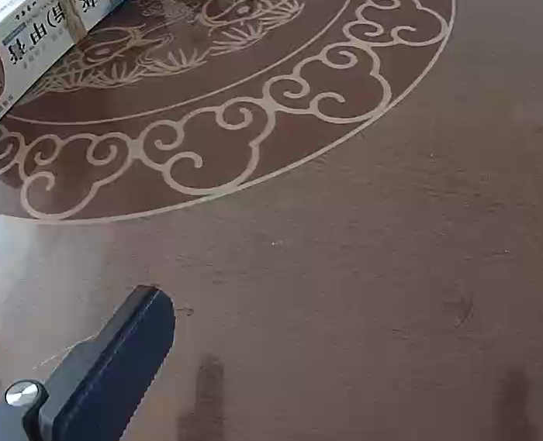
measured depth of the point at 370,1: 23 centimetres
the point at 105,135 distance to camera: 19 centimetres
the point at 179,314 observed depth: 15 centimetres
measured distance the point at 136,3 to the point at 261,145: 14 centimetres
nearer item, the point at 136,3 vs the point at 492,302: the point at 492,302
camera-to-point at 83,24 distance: 23 centimetres
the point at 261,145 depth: 18 centimetres
